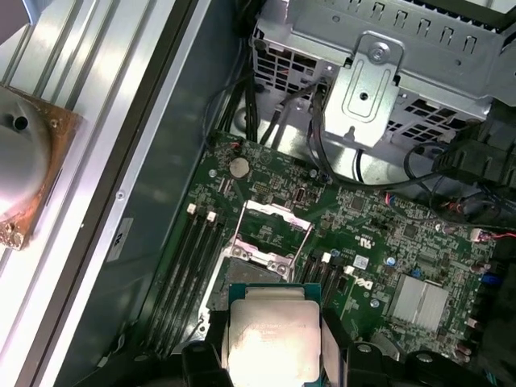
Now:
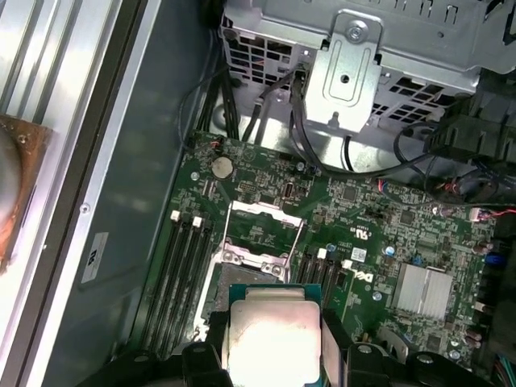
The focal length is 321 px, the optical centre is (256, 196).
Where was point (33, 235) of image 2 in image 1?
[55, 214]
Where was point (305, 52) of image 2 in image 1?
[329, 68]
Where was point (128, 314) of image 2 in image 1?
[138, 297]
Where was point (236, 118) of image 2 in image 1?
[256, 121]
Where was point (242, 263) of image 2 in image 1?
[249, 259]
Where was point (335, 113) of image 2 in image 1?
[352, 127]
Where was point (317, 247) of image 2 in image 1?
[322, 251]
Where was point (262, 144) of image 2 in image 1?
[278, 149]
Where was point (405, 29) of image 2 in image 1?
[425, 54]
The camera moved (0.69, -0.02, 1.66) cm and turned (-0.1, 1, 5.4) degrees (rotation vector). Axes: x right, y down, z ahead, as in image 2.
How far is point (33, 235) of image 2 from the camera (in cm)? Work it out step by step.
Match in image 1: (55, 214)
Lens distortion: small
With the camera's turn undone = (55, 214) rotated by (0.1, -1, -5.4) degrees = (50, 233)
Disparity in x = 50 − 33 = 17 px
Pixels from centre = 50 − 256 = -206 px
Depth = (focal length × move right − pixels from centre × move ahead) ÷ disparity = (321 × 0.69 − (-206) × 1.66) ÷ 17 = (221.49 − (-341.96)) ÷ 17 = 563.45 ÷ 17 = 33.1 cm
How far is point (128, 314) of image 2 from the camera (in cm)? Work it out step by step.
Match in image 1: (138, 297)
Lens distortion: small
With the camera's turn undone = (138, 297) rotated by (0.1, -1, -5.4) degrees = (142, 308)
Disparity in x = 142 − 128 = 14 px
Pixels from centre = 142 − 256 = -114 px
Depth = (focal length × move right − pixels from centre × move ahead) ÷ disparity = (321 × 0.69 − (-114) × 1.66) ÷ 14 = (221.49 − (-189.24)) ÷ 14 = 410.73 ÷ 14 = 29.3 cm
